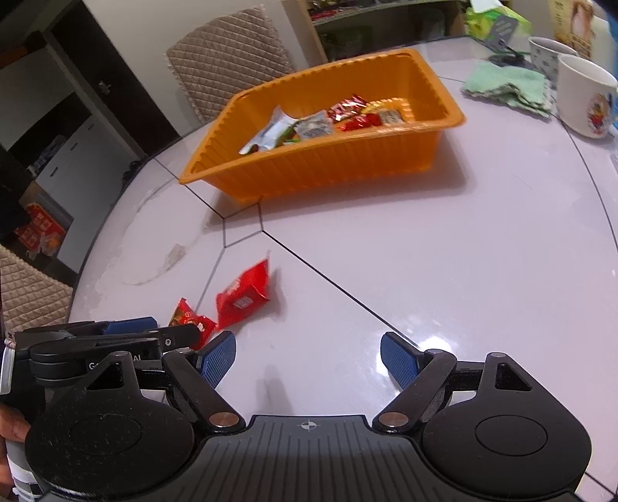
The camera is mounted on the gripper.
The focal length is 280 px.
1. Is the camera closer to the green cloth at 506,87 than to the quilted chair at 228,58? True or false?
True.
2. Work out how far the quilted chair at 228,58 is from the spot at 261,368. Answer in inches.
44.7 inches.
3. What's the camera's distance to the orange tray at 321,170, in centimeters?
26.4 centimeters.
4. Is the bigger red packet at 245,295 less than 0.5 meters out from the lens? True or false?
True.
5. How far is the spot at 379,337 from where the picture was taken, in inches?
7.5 inches.
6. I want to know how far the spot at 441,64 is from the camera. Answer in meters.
0.372 meters.
